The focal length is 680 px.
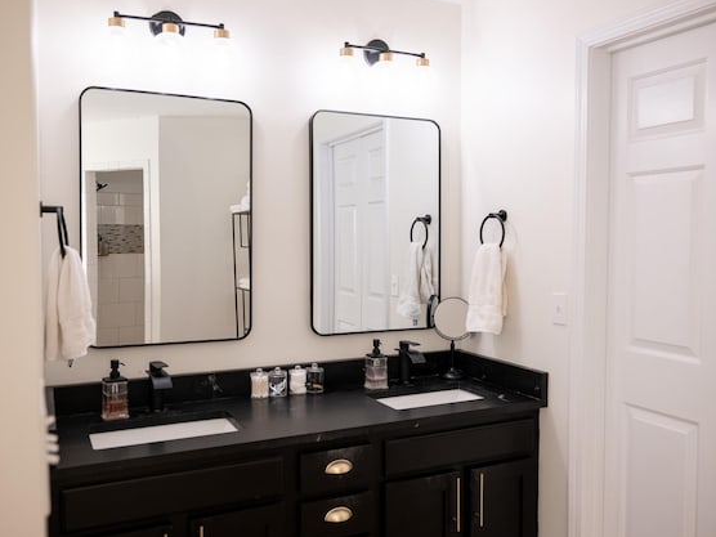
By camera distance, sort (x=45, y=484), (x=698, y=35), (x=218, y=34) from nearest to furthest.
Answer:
1. (x=45, y=484)
2. (x=698, y=35)
3. (x=218, y=34)

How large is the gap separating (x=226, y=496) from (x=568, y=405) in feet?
4.11

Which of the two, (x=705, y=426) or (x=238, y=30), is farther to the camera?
(x=238, y=30)

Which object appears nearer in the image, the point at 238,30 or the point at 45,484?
the point at 45,484

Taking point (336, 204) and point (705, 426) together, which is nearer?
point (705, 426)

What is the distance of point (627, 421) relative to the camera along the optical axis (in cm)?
238

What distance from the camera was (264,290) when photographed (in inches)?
107

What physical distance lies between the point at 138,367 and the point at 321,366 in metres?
0.71

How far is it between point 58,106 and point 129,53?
0.31 metres

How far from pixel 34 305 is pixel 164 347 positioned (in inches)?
47.5

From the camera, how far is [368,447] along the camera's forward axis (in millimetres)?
2271

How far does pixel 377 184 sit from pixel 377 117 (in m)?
0.29

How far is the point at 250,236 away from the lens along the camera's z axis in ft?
8.70

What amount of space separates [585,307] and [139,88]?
5.83 feet

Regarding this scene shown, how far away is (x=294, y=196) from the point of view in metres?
2.75

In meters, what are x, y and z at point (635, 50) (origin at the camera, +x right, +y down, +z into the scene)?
(0.94, -0.74, 2.29)

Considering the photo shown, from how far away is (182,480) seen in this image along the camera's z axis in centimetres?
200

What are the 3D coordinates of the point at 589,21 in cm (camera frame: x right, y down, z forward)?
(81, -87, 237)

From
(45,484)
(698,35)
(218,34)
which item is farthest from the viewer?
(218,34)

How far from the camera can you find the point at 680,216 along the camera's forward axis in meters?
2.16

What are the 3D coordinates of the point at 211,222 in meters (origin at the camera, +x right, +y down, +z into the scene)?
(-0.55, -0.18, 2.58)

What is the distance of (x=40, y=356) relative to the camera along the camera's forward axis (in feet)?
4.76

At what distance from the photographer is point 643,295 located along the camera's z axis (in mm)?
2297
